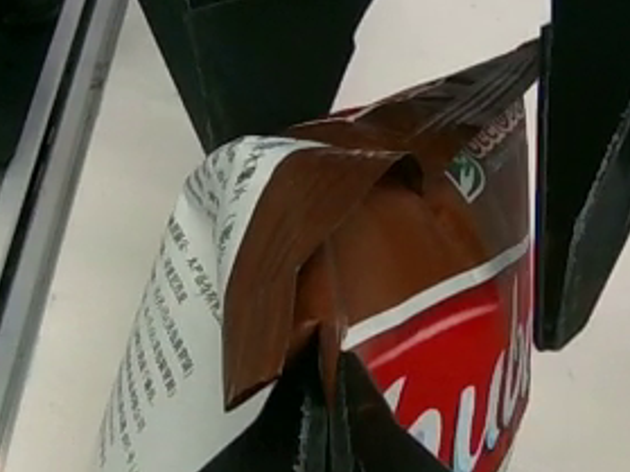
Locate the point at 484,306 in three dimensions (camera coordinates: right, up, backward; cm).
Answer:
(3.3, -1.4, -17.0)

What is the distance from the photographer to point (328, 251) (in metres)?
0.136

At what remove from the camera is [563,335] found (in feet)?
0.558

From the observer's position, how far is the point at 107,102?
455mm

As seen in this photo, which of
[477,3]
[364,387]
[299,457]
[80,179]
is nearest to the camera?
[299,457]

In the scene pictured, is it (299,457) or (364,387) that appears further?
(364,387)

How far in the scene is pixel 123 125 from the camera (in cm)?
45.2

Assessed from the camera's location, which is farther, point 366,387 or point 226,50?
point 226,50

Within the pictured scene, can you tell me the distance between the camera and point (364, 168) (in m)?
0.147

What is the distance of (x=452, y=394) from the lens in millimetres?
161

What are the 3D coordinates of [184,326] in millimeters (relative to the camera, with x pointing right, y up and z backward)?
(-23, -16, -156)

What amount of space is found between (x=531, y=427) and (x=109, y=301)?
238 millimetres

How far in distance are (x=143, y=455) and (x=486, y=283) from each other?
0.235 ft

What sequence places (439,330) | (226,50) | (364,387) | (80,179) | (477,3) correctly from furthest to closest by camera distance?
(477,3) > (80,179) > (226,50) > (439,330) > (364,387)

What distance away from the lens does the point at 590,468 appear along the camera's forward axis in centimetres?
48.6

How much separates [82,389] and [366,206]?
0.263 metres

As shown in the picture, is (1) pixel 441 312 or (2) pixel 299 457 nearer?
(2) pixel 299 457

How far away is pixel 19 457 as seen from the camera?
0.353m

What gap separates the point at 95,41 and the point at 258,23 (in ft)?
0.897

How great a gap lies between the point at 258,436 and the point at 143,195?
13.71 inches

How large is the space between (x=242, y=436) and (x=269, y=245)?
41 millimetres

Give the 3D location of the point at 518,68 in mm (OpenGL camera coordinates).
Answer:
(46, 38, -201)

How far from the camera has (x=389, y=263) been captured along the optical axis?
0.149 m
